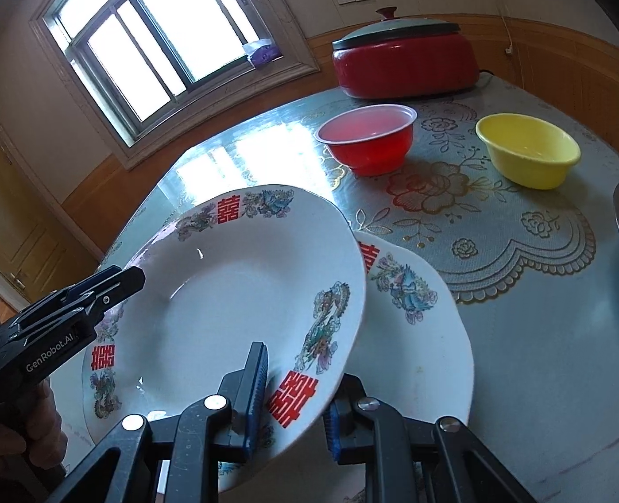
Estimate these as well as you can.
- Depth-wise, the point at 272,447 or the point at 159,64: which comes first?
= point at 272,447
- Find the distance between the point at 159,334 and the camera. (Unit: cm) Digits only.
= 16.9
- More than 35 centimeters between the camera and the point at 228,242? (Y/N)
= N.
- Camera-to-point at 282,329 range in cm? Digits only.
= 13.7
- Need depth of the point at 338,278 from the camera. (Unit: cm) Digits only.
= 11.9
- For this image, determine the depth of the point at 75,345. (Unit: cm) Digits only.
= 9.4
